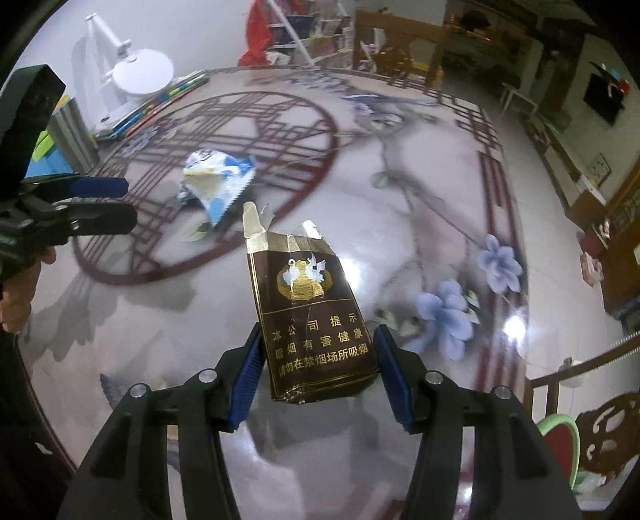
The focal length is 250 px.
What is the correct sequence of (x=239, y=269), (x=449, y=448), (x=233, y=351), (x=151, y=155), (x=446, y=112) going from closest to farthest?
(x=449, y=448) < (x=233, y=351) < (x=239, y=269) < (x=151, y=155) < (x=446, y=112)

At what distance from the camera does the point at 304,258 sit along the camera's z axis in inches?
4.34

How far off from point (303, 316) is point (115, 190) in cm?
20.9

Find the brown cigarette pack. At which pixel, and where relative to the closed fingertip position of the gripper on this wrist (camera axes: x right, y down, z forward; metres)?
(316, 316), offset (-0.003, -0.017, -0.026)

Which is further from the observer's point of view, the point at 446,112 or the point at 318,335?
the point at 446,112

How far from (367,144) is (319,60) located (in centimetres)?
99.4

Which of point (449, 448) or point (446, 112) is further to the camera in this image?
point (446, 112)

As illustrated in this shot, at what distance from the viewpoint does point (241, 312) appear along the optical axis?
170mm

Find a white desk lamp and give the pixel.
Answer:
(138,72)

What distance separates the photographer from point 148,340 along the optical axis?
0.511 ft

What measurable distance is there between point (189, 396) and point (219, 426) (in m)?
0.01

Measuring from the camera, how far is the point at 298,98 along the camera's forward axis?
1.162 feet

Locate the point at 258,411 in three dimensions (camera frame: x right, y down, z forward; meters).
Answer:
(-0.040, 0.091, 0.136)

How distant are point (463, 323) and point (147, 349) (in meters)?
0.25

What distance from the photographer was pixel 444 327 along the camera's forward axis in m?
0.16

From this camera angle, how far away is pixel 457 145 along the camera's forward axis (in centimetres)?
29.0

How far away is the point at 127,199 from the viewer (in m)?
0.24

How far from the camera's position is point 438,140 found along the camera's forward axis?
29.2 cm

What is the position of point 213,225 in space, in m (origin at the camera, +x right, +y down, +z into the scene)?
(-0.099, -0.041, 0.210)
